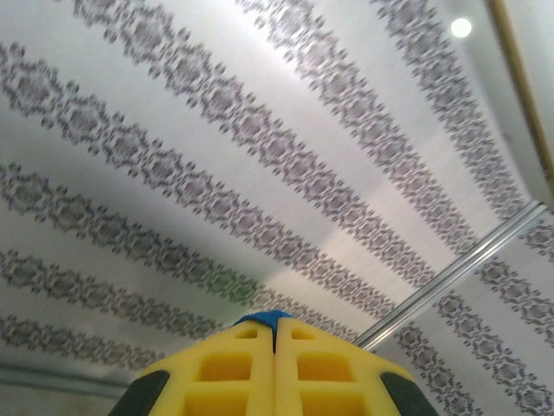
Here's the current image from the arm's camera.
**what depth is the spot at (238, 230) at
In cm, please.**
61.4 centimeters

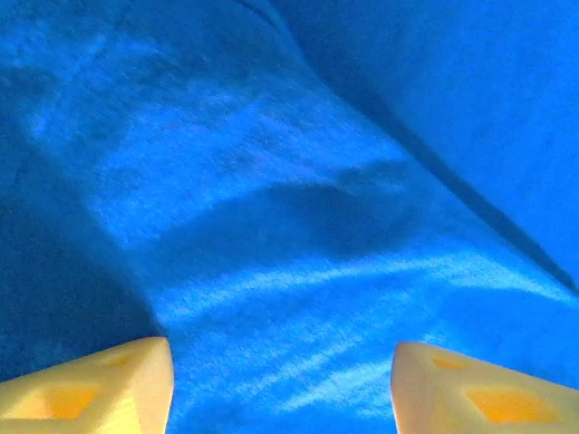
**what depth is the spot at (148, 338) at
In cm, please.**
9.0 centimeters

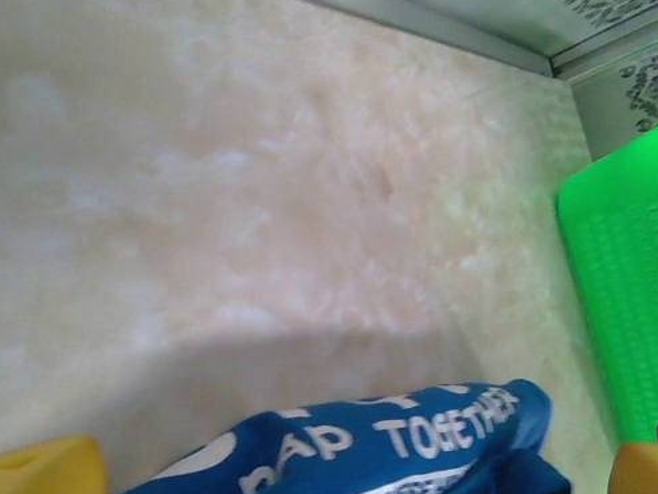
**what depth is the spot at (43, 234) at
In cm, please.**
13.2 centimeters

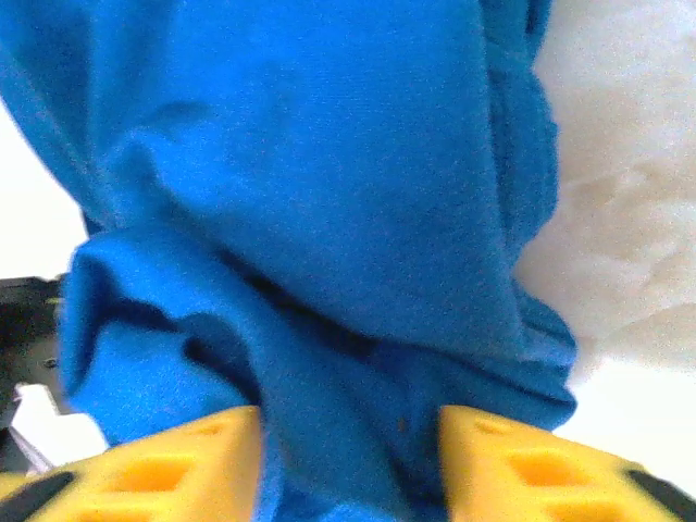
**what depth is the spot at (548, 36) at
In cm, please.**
10.2 centimeters

